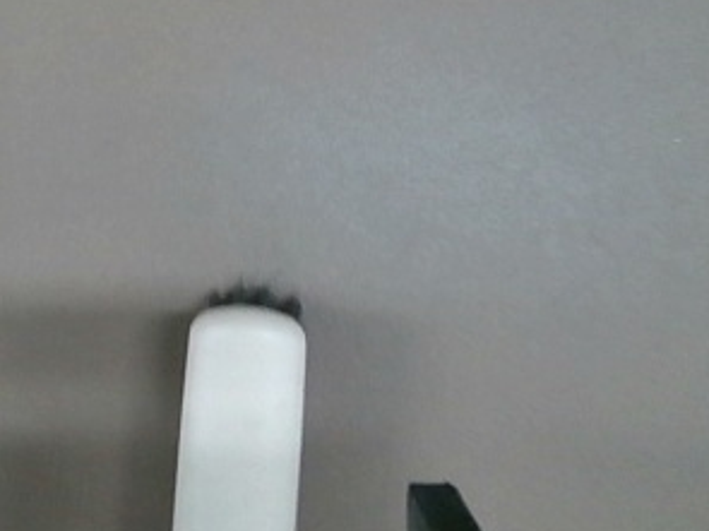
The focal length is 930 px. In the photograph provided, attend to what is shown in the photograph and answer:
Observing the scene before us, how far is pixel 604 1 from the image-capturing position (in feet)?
1.16

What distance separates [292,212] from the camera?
345 mm

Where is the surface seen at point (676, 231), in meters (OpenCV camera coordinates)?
(0.113, -0.013, 0.357)

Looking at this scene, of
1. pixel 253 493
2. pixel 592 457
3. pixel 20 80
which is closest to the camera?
pixel 253 493

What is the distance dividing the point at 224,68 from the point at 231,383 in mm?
120

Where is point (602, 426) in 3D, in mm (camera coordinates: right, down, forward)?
(86, 56, 356)

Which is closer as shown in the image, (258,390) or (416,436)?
(258,390)

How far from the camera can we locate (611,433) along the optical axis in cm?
35.7

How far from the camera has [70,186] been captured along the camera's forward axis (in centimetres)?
33.8

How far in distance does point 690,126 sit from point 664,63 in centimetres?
2.4

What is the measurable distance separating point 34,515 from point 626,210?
0.24 meters

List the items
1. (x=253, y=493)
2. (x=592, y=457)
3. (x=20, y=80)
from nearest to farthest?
(x=253, y=493)
(x=20, y=80)
(x=592, y=457)

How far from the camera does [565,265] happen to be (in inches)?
13.93

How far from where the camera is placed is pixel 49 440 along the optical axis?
0.34 m

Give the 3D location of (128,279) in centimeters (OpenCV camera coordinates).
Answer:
(-8.4, 0.6, 34.1)

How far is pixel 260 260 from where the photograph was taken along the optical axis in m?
0.34

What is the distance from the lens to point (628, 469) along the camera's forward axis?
1.172ft

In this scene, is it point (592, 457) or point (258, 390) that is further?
point (592, 457)

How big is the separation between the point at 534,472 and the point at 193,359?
0.13 metres

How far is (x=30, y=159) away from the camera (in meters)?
0.34

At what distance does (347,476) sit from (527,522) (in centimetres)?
6.5

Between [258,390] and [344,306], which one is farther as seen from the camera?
[344,306]

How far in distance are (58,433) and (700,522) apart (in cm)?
23.0
